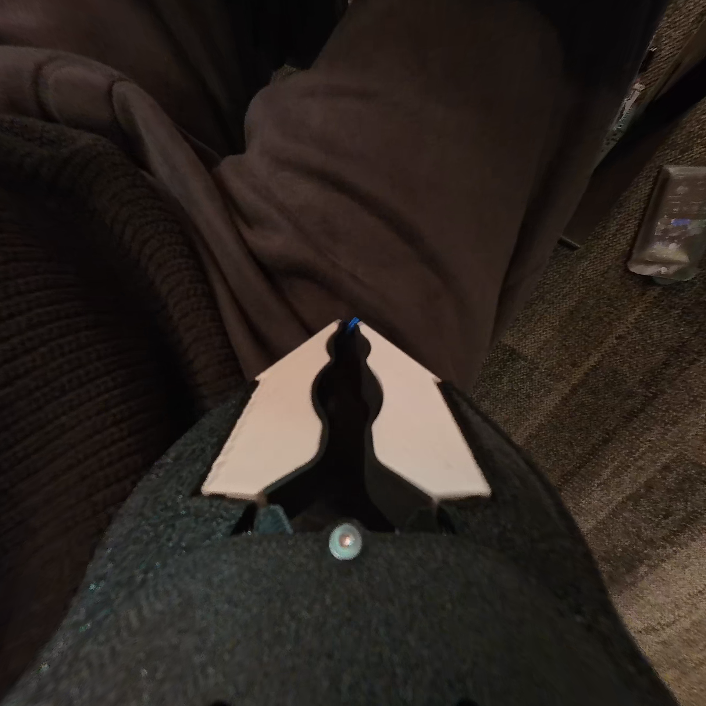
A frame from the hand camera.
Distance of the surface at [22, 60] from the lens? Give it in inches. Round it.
5in
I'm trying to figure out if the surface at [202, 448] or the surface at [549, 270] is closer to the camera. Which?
the surface at [202, 448]
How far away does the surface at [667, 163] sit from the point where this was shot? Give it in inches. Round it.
22in
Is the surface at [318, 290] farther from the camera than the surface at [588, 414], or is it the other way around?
the surface at [588, 414]
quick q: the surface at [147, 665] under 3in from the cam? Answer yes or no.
yes
